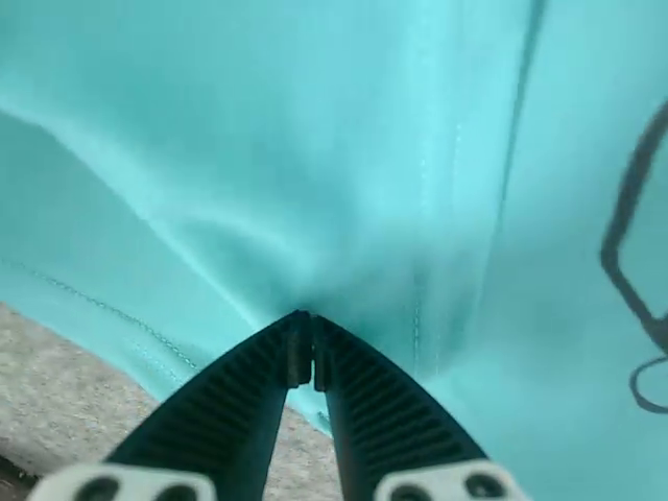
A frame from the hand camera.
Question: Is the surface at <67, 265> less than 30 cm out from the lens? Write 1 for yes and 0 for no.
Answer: 1

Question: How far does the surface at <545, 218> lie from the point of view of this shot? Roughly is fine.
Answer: Somewhere near 11 cm.

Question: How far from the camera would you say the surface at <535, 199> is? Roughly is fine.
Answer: Approximately 10 cm.

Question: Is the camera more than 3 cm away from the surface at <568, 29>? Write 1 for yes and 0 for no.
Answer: 1

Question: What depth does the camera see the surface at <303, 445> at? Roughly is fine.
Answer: About 18 cm.

